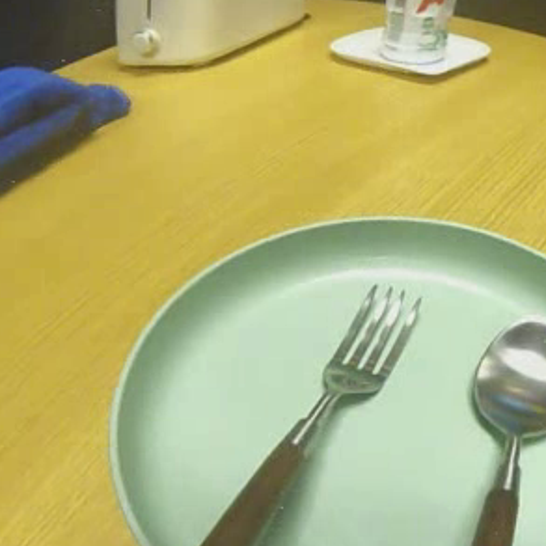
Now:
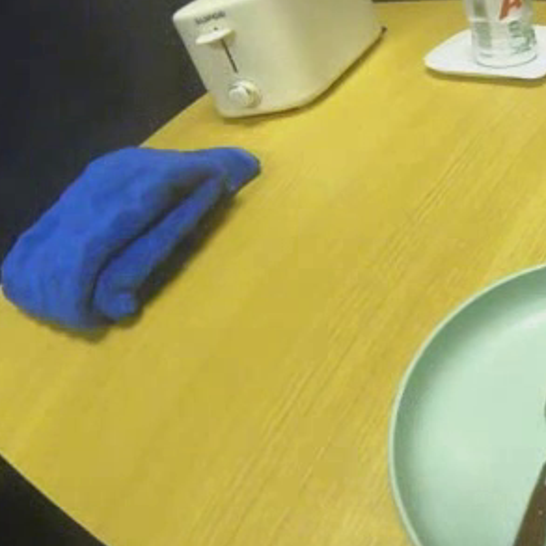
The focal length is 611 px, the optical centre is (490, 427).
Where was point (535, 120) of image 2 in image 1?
[415, 110]
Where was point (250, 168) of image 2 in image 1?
[120, 108]
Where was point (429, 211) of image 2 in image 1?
[272, 167]
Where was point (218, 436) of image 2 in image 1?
out of view
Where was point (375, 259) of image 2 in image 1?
[198, 201]
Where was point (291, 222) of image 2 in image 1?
[135, 160]
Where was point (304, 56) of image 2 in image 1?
[218, 16]
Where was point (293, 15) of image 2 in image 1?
out of view
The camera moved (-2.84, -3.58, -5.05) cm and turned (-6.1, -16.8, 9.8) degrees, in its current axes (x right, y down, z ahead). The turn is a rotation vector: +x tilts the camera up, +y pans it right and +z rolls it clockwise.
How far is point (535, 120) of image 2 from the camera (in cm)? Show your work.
Same point in image 1: (415, 110)
Lens distortion: too large to triangulate
Estimated depth ≈ 44.2 cm
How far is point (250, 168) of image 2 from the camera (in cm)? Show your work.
Same point in image 1: (120, 108)
Lens distortion: too large to triangulate
Estimated depth ≈ 44.9 cm
